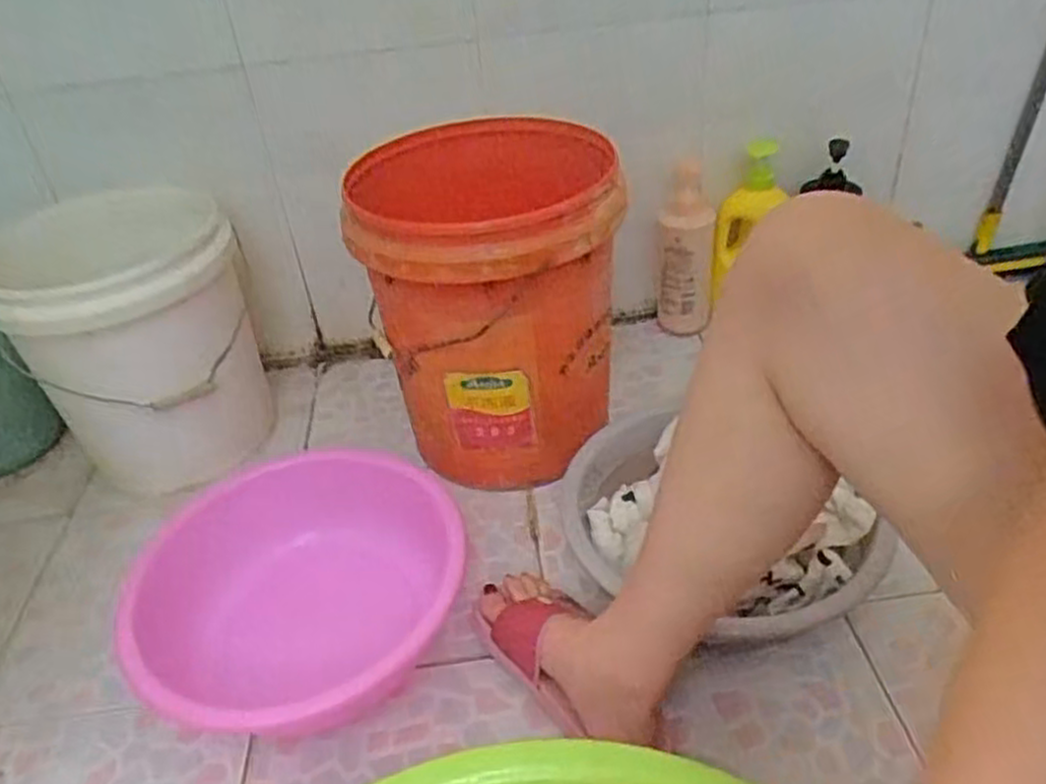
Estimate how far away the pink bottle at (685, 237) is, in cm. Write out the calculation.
Endpoints: (691, 160), (679, 335)
Physical size ≈ 26.2 cm
Size in the image = √((691 − 679)² + (335 − 160)²) = 175 px
Focal length ≈ 780 px
Distance = focal length × physical size / size in the image = 780 × 26.2 / 175 = 116.8 cm
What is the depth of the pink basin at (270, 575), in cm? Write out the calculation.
Endpoints: (122, 588), (460, 588)
Physical size ≈ 35.2 cm
Size in the image = 460 − 122 = 338 px
Distance = focal length × physical size / size in the image = 780 × 35.2 / 338 = 81.2 cm
